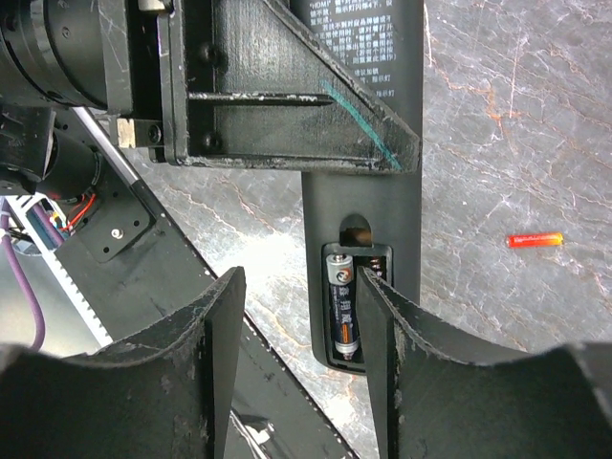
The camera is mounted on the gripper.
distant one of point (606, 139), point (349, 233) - point (606, 139)
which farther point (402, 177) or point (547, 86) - point (547, 86)
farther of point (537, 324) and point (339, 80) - point (537, 324)
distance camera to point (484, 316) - 32.1 centimetres
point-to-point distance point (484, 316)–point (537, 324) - 4.4 centimetres
